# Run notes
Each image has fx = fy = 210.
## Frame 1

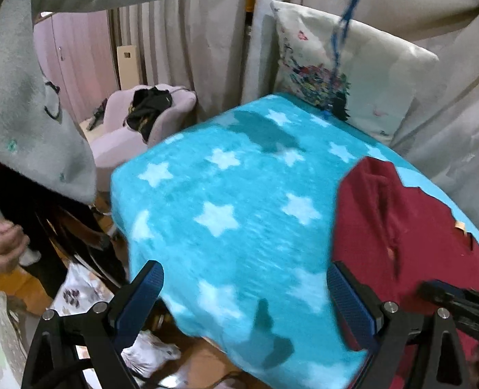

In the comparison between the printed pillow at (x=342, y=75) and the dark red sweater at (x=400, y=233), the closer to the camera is the dark red sweater.
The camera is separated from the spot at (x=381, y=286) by 187 mm.
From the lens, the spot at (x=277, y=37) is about 431 mm away.
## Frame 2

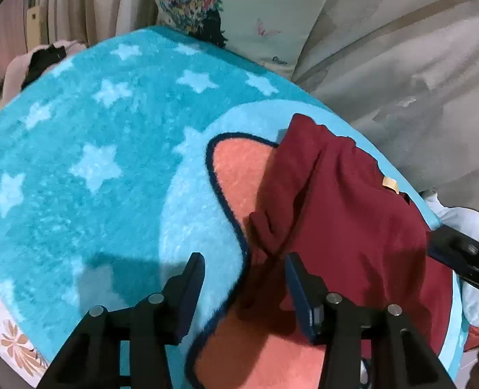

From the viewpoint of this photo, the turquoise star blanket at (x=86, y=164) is 160 mm away.
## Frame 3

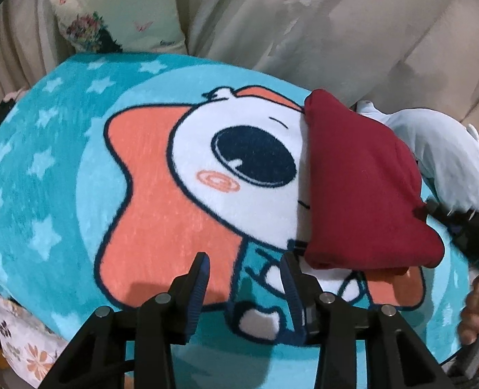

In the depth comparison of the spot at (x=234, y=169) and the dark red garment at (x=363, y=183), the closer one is the dark red garment at (x=363, y=183).
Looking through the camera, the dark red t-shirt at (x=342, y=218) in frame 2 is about 185 mm away.
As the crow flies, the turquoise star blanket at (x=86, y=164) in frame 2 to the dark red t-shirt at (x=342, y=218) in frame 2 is 253 mm.
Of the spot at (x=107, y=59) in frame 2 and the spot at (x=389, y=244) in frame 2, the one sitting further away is the spot at (x=107, y=59) in frame 2.
